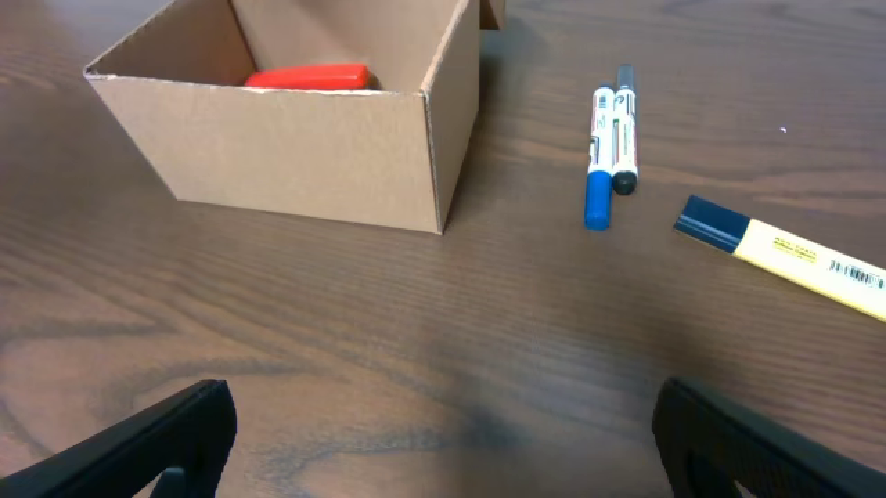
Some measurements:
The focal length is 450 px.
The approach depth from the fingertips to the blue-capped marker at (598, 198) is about nineteen centimetres.
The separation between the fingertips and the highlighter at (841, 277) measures twenty-four centimetres.
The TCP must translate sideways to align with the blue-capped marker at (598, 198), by nine centimetres right.
